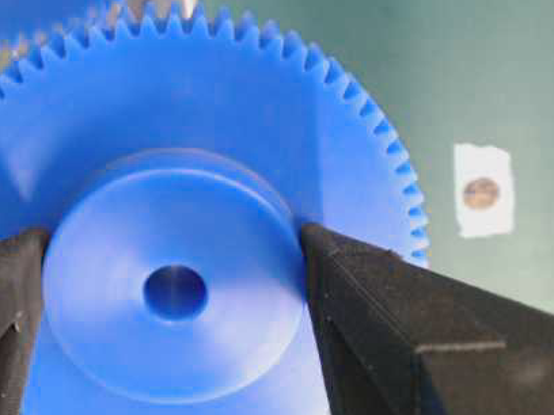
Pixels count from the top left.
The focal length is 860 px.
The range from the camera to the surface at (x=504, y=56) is 273 mm.
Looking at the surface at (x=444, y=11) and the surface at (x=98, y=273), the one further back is the surface at (x=444, y=11).
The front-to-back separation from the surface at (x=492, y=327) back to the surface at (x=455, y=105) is 177 mm.
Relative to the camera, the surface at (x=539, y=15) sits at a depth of 268 mm.
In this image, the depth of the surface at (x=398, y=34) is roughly 268 mm.
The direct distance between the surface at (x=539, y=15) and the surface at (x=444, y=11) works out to 29 mm.
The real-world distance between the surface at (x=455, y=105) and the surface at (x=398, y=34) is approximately 30 mm.
